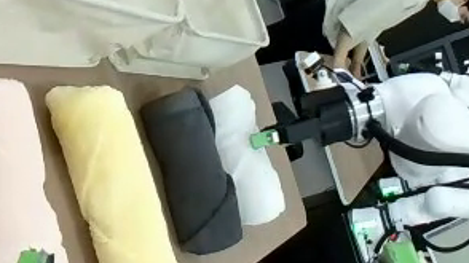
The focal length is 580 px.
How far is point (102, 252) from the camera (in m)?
0.54
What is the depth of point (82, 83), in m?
0.65
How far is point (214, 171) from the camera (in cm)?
71.4
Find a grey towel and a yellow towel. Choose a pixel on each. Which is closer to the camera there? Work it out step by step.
Grey towel: pixel (177, 121), depth ≈ 70.8 cm
Yellow towel: pixel (93, 121), depth ≈ 54.9 cm
Compare the depths: 54.9 < 70.8
Closer to the camera: yellow towel
